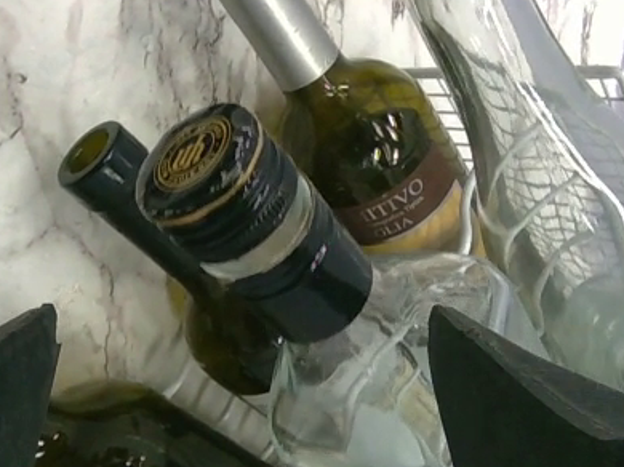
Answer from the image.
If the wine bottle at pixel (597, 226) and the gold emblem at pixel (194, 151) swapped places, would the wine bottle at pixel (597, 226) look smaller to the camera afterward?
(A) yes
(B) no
(B)
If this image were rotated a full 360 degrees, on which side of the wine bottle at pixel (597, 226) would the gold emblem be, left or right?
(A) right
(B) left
(B)
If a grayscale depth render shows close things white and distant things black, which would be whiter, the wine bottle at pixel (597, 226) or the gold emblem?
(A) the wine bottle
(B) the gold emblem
(B)
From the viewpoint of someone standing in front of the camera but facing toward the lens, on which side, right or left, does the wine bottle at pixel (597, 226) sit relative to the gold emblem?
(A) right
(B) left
(B)
